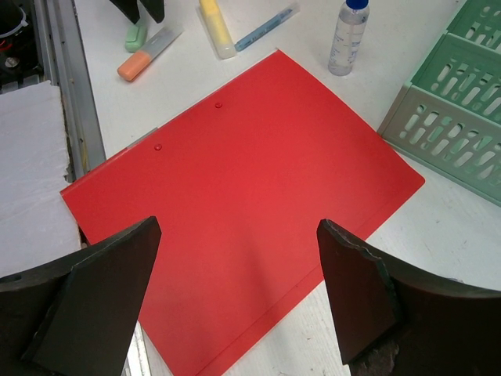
**hey which is nearer the gripper tips, the small bottle at pixel column 354, row 13 or the highlighter at pixel column 159, row 42?**
the small bottle

